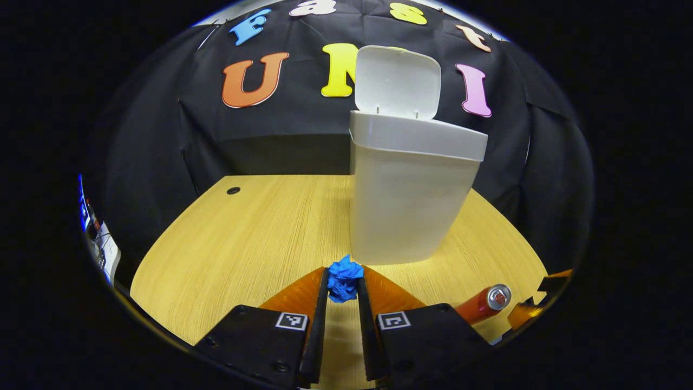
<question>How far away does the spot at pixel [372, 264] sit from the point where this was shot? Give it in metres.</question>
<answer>Roughly 0.287 m.</answer>
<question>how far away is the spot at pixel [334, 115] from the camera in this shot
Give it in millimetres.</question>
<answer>529 mm from the camera.</answer>
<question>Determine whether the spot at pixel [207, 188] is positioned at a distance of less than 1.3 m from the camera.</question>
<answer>yes</answer>
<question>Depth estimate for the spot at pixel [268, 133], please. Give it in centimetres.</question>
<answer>About 53.8 cm from the camera.</answer>
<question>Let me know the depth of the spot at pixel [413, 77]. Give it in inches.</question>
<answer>9.7 in or so.</answer>
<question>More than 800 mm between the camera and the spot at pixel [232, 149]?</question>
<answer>no</answer>
